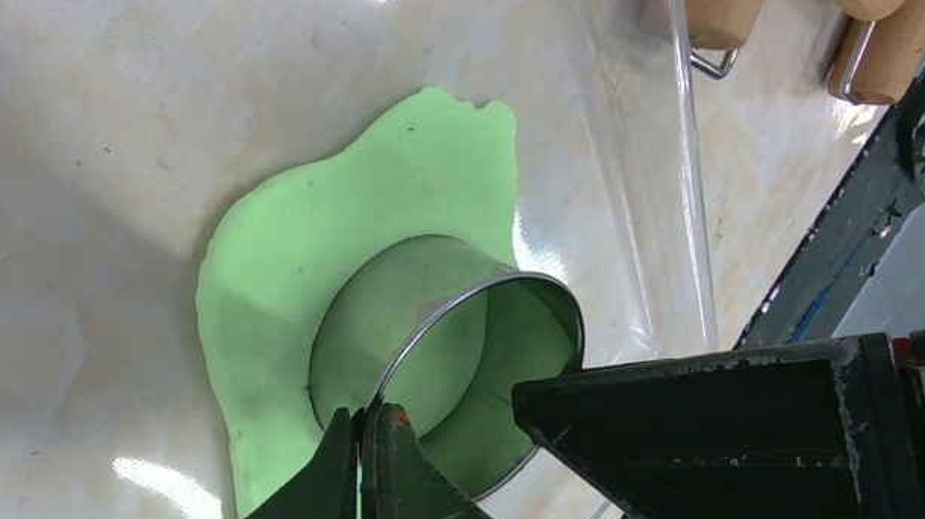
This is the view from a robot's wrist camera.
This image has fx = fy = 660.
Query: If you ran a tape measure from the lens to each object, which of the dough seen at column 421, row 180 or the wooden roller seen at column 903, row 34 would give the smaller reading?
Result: the dough
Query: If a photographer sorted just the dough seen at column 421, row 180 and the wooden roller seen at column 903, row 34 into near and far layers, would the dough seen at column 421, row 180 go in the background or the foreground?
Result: the foreground
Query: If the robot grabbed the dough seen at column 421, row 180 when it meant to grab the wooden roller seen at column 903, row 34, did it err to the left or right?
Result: left
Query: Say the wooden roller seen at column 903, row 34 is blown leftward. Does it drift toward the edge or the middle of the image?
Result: the middle
